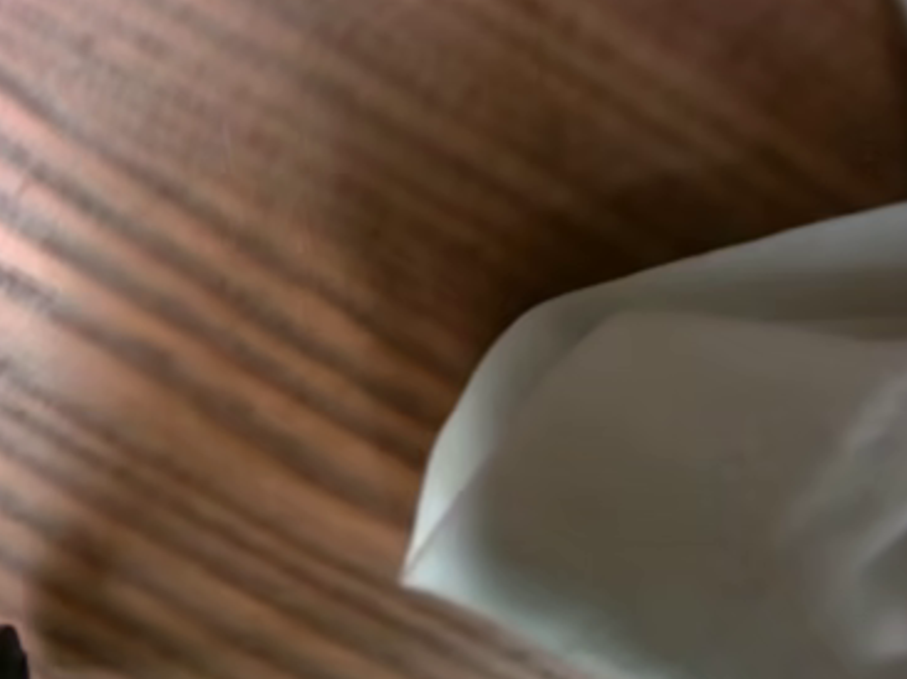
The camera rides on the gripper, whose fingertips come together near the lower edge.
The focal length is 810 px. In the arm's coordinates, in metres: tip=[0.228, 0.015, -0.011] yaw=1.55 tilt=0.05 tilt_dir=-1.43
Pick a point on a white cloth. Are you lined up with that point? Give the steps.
White cloth: at (801, 491)
Spot straight below the gripper: (374, 647)
Gap right in the picture ~ 0.041 m
Gap up in the picture ~ 0.029 m
Picture right, in the arm's axes = (cos(yaw), sin(yaw)) = (cos(1.55), sin(1.55)) = (0.021, 1.000)
Picture up, in the arm's axes = (-sin(yaw), cos(yaw)) = (-1.000, 0.021)
Move = gap right * picture right + gap up * picture up = 0.041 * (0.021, 1.000) + 0.029 * (-1.000, 0.021) = (-0.028, 0.042) m
New position = tip + move = (0.228, 0.015) + (-0.028, 0.042) = (0.200, 0.057) m
Distance to move = sqrt((-0.028)**2 + 0.042**2) = 0.050 m
Lined up (within 0.02 m)? 0.050 >= 0.02, so no
